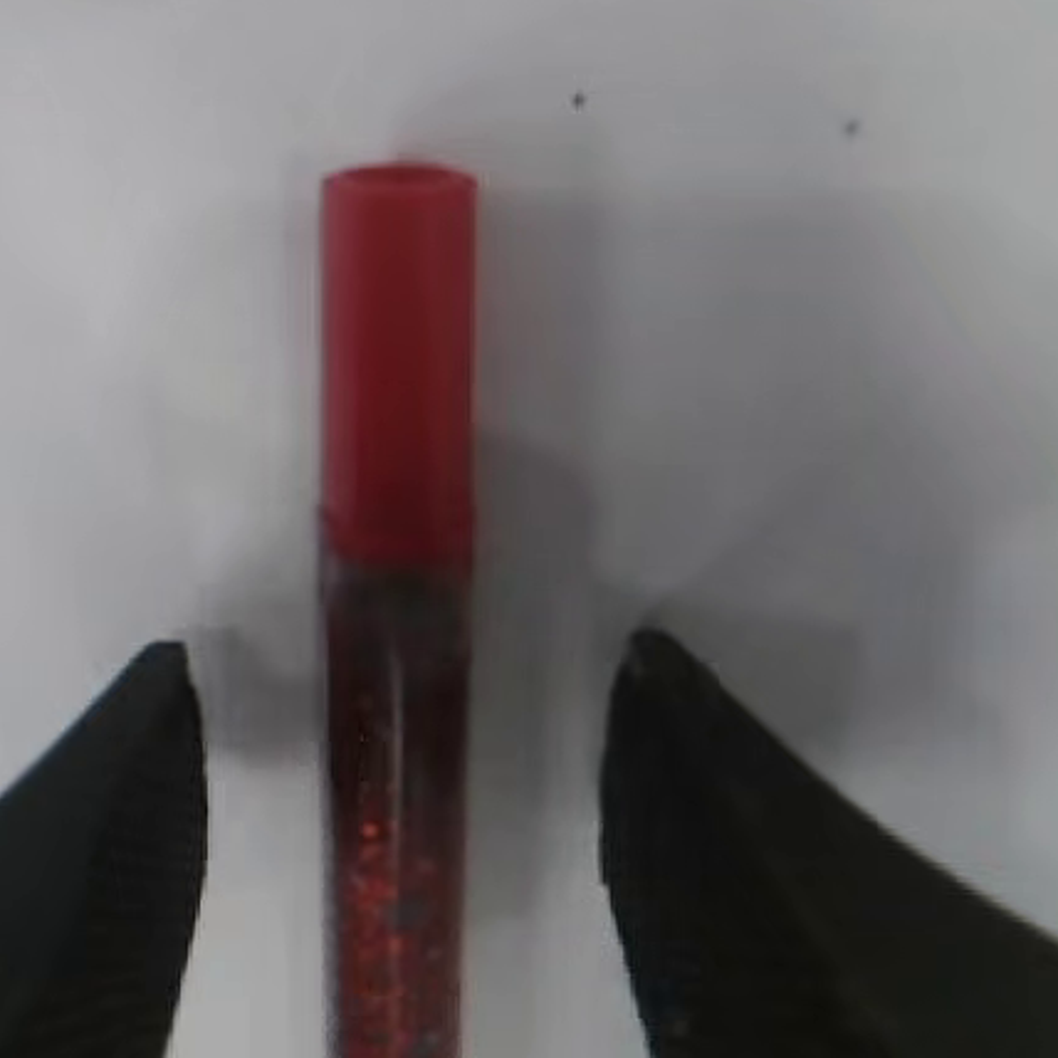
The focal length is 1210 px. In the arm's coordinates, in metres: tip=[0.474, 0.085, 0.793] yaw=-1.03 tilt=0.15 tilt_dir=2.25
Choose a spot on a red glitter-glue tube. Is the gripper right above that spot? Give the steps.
Red glitter-glue tube: at (399, 614)
Going straight down, the gripper lands at: (397, 672)
Offset right in the picture ~ 0.001 m
Offset up in the picture ~ 0.015 m
Picture right, in the arm's axes = (cos(yaw), sin(yaw)) = (cos(-1.03), sin(-1.03)) = (0.515, -0.857)
Picture up, in the arm's axes = (-sin(yaw), cos(yaw)) = (0.857, 0.515)
Move = offset right * picture right + offset up * picture up = 0.001 * (0.515, -0.857) + 0.015 * (0.857, 0.515) = (0.013, 0.007) m
Goal = tip + move = (0.474, 0.085) + (0.013, 0.007) = (0.487, 0.092) m
Length of the move = sqrt(0.013**2 + 0.007**2) = 0.015 m
Lined up (within 0.02 m)? 0.015 < 0.02, so yes
